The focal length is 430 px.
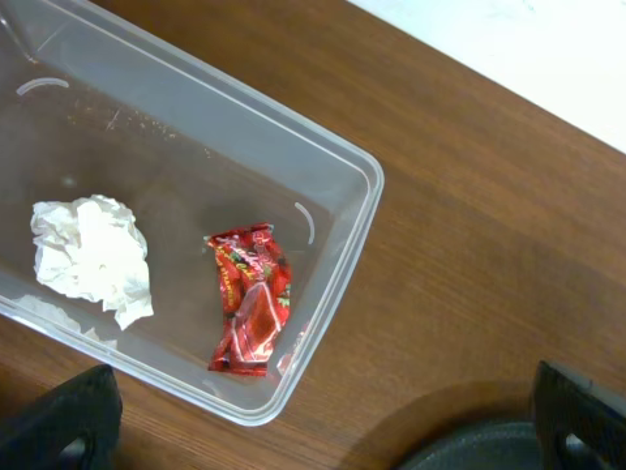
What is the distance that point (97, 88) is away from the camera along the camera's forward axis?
36.6 centimetres

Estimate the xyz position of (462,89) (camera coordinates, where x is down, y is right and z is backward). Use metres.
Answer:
(-0.153, 0.157, -0.438)

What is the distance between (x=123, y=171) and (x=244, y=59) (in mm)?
155

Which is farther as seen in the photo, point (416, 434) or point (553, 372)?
point (416, 434)

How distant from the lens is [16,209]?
33.4cm

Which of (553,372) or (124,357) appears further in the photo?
(124,357)

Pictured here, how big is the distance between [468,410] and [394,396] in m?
0.068

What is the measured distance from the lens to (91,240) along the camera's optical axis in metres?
0.289

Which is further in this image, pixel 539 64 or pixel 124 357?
pixel 539 64

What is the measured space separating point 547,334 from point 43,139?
0.471 meters

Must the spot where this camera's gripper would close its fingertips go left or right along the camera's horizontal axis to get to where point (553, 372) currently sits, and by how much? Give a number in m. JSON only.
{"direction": "right", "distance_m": 0.048}

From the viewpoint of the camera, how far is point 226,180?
0.368 metres

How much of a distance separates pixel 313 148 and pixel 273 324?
0.129 meters

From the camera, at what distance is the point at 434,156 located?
1.353 feet

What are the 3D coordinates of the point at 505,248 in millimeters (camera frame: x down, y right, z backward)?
(13, 185, -400)

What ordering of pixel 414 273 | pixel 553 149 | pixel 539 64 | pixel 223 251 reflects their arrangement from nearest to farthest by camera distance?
1. pixel 223 251
2. pixel 414 273
3. pixel 539 64
4. pixel 553 149

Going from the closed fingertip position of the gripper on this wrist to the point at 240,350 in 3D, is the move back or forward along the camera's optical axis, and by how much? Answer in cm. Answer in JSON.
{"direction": "forward", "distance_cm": 21.0}

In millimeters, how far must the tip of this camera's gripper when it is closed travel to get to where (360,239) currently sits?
182

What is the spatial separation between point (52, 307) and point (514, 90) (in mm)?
476

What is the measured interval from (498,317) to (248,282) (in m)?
0.230

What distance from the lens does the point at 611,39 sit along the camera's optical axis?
35.7 centimetres

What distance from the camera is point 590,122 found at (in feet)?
1.450

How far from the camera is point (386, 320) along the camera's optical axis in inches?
14.26

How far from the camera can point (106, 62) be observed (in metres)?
0.328

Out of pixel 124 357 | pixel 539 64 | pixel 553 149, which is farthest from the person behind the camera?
pixel 553 149

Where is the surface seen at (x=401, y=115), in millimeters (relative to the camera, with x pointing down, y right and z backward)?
(-118, 88, -417)

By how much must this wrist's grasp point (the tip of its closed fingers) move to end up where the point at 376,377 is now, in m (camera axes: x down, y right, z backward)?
(0.084, 0.050, -0.253)
